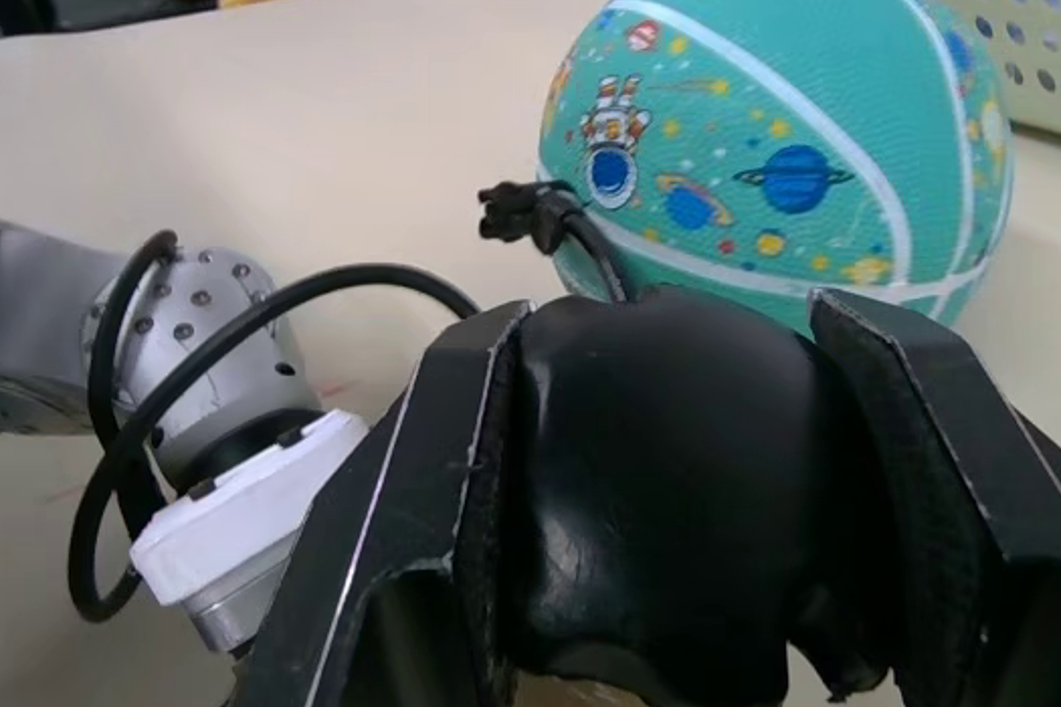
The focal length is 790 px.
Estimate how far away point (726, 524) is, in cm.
6.6
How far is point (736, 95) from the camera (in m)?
0.232
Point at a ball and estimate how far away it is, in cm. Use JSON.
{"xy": [773, 122], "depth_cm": 22.9}
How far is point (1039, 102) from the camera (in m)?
0.468
